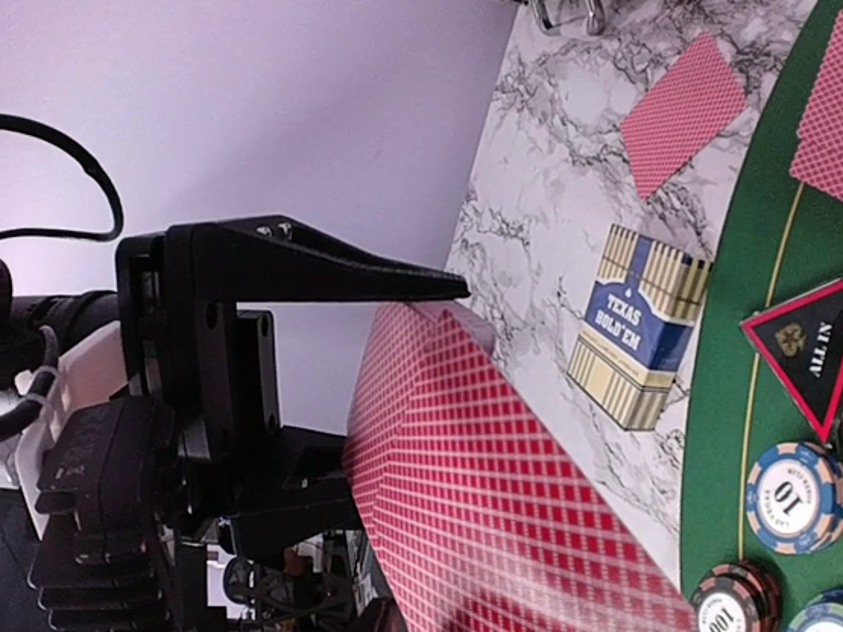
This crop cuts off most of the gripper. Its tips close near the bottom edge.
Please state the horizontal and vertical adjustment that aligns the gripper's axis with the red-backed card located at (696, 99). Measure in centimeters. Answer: Go 11.6 centimeters right and 10.4 centimeters up.
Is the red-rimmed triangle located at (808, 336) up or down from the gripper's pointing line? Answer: You'd move up.
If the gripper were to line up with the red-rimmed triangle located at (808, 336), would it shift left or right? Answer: Right, that's it.
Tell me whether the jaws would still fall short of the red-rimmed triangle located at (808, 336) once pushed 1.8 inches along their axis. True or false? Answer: True
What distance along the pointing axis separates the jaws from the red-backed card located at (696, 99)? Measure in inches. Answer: Looks like 8.1 inches.
